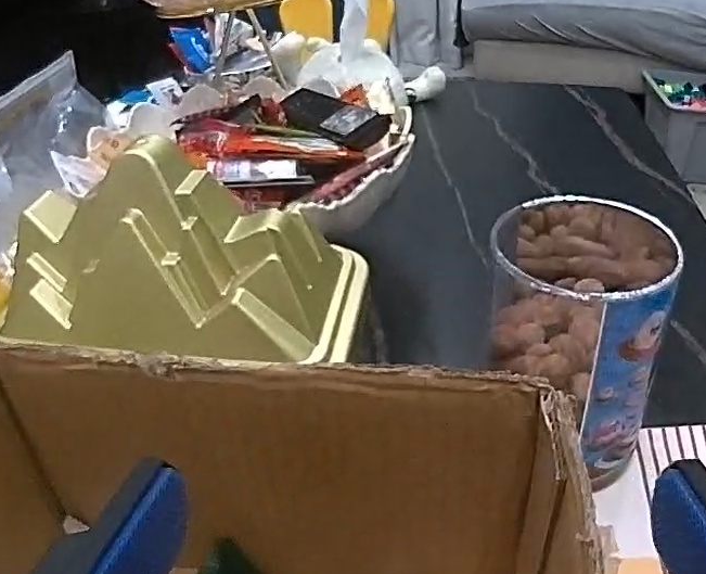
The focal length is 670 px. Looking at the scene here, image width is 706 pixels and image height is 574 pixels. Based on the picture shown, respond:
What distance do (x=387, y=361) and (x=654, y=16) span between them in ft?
5.10

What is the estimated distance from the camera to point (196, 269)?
307 millimetres

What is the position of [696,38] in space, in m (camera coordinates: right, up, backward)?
(0.915, 0.674, -1.542)

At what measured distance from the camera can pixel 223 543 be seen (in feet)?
0.94

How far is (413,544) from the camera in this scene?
0.891 feet

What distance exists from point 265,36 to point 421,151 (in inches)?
12.75

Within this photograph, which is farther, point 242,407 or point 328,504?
point 328,504

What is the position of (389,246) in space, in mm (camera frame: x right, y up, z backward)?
(32, 35, -587)

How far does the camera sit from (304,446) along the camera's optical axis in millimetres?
247

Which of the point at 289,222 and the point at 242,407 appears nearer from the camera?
the point at 242,407

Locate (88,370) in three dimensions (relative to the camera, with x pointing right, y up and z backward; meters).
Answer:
(-0.104, -0.033, -0.247)

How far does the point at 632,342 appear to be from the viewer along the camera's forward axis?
290 mm

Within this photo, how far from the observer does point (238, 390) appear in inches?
9.37

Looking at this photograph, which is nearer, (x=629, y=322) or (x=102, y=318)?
(x=629, y=322)

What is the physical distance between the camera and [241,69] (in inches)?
33.27

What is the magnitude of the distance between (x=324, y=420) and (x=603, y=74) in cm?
172.7

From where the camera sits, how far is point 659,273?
314 mm

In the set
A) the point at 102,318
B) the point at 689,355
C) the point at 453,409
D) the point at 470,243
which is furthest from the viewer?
the point at 470,243

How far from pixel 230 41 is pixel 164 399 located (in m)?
0.75

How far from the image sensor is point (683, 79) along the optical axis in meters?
1.60

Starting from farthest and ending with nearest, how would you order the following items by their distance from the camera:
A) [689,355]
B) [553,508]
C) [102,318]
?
1. [689,355]
2. [102,318]
3. [553,508]

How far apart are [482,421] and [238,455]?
9.7 centimetres

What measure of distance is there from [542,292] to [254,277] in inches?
5.16
